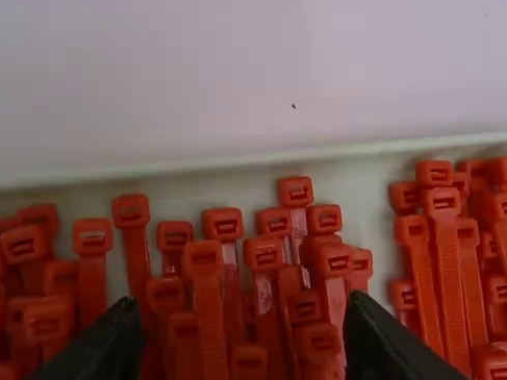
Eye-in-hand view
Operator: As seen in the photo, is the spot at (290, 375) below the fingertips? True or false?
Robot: true
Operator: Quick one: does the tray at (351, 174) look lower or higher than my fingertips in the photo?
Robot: higher
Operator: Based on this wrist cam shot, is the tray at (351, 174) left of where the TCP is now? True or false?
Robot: false
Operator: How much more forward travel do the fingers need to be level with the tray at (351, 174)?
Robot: 39 millimeters
